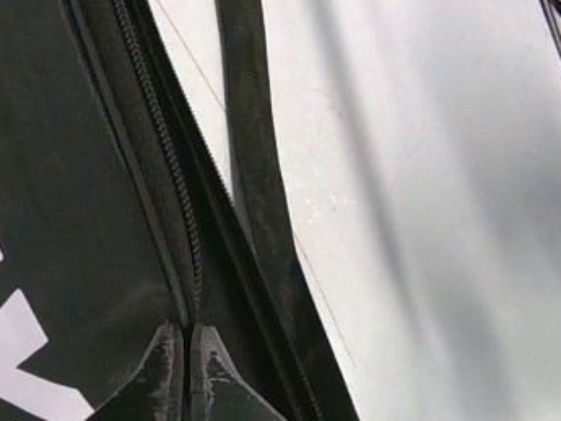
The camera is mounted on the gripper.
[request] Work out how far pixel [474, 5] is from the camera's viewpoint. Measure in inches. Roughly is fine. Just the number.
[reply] 12
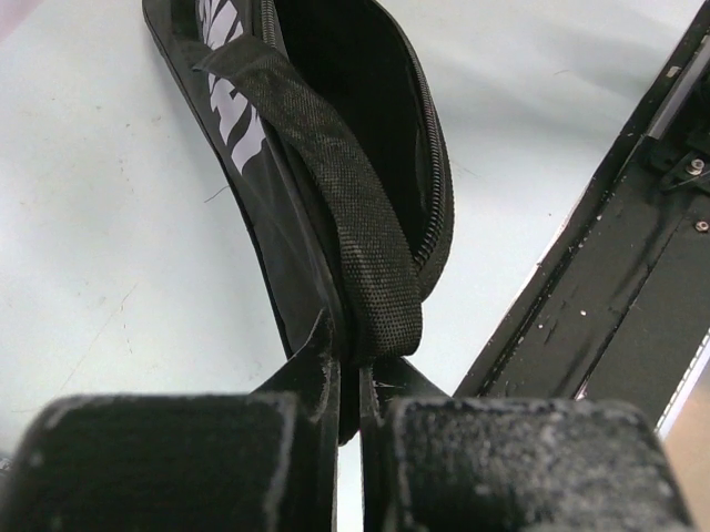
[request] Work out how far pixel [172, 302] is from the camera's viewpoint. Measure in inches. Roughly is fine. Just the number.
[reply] 17
